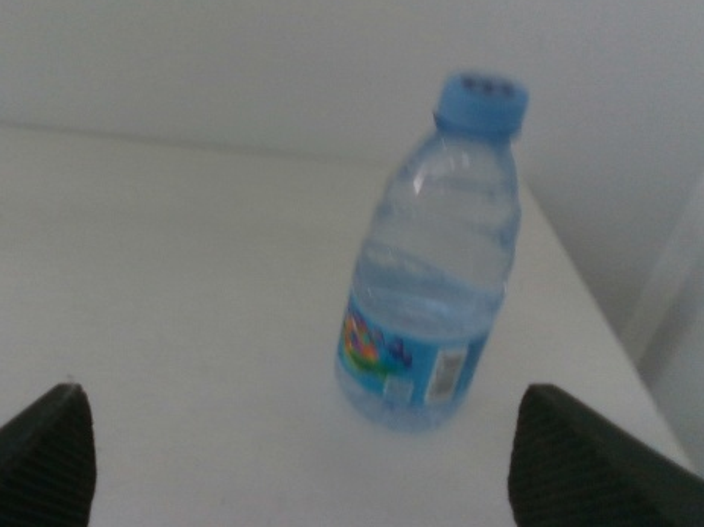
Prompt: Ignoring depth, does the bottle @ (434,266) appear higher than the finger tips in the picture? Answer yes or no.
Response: Yes.

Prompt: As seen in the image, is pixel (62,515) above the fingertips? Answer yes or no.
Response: No.

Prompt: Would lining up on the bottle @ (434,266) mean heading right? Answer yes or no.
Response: Yes.

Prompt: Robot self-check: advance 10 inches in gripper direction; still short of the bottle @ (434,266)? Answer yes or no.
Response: No.

